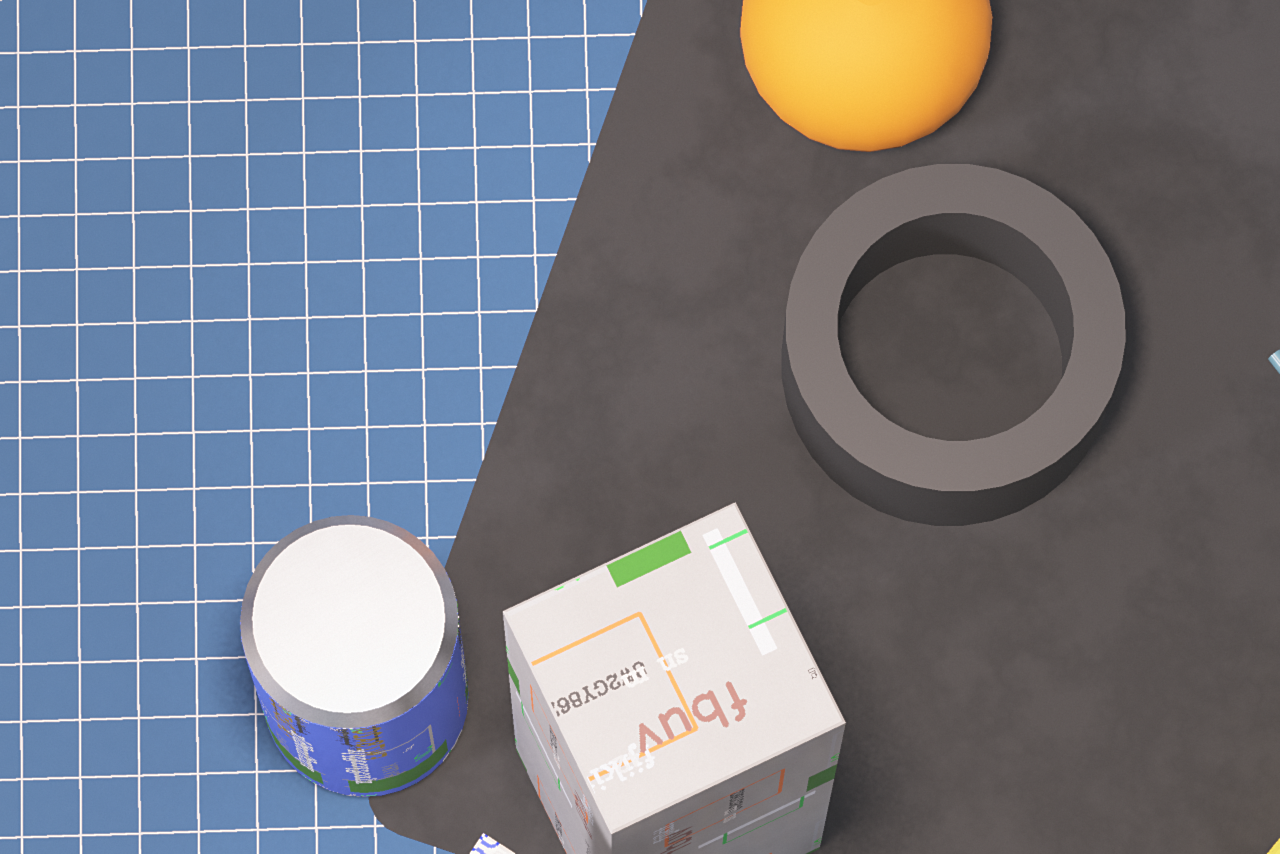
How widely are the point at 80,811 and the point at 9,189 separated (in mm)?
211

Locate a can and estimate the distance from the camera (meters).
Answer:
(356, 654), 1.638 meters

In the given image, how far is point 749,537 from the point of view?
1.558 meters

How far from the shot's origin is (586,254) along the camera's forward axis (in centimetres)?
179.6

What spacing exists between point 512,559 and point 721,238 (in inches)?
5.07

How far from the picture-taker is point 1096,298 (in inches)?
68.64

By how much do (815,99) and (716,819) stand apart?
0.887ft

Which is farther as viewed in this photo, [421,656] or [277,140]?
[277,140]

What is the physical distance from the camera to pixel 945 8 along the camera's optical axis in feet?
5.725

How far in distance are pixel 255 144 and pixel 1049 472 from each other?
0.288 m

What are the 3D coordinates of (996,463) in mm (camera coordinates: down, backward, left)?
(12, -1730, -113)

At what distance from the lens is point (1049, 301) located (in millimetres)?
1780

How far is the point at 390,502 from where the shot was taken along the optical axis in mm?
1776

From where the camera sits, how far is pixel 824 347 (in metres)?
1.739

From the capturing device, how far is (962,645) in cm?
176.4

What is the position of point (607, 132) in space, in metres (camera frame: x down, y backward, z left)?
(-0.098, -1.807, 0.011)

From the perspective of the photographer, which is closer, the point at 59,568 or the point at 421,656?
the point at 421,656
